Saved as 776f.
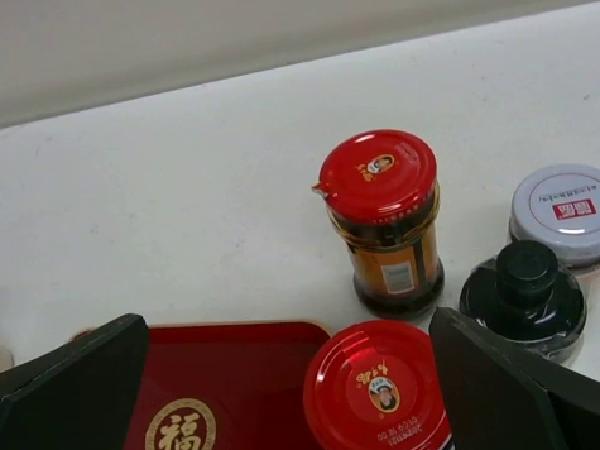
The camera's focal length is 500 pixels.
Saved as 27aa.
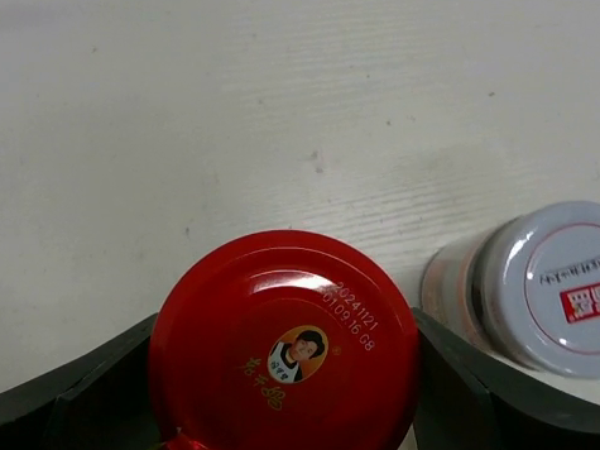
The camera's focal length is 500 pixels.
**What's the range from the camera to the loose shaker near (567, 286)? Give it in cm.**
16

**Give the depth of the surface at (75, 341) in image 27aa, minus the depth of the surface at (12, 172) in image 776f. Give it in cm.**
-38

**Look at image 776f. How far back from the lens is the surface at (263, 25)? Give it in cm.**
59

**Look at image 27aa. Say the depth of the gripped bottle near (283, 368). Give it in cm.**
11

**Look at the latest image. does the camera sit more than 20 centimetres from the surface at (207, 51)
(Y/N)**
Y

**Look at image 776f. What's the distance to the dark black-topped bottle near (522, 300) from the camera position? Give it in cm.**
22

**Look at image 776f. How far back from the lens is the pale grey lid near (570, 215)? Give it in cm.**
27

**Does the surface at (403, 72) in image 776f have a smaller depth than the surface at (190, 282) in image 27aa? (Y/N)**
N

